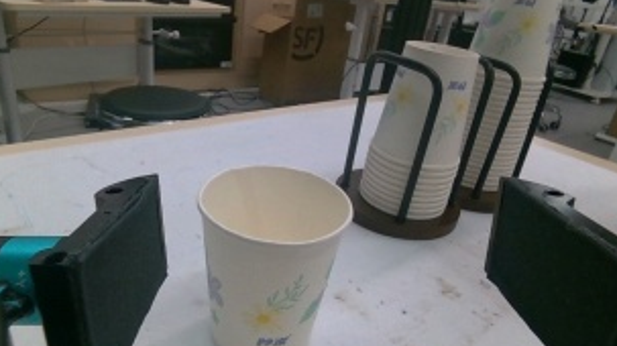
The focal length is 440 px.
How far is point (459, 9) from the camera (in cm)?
254.0
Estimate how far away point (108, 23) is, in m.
2.016
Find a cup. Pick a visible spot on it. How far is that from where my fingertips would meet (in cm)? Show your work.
Where the fingertips would meet: pixel (324, 226), depth ≈ 11.4 cm
Cup: pixel (275, 212), depth ≈ 23.2 cm
Ahead = object depth − fingertip depth = 23.2 − 11.4 = 11.8 cm
Right of the fingertips ≈ -1.6 cm
Down from the fingertips ≈ 0.1 cm
Total distance = √(ahead² + right² + down²) = √(11.8² + (-1.6)² + 0.1²) = 11.9 cm
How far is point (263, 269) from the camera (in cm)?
17.8
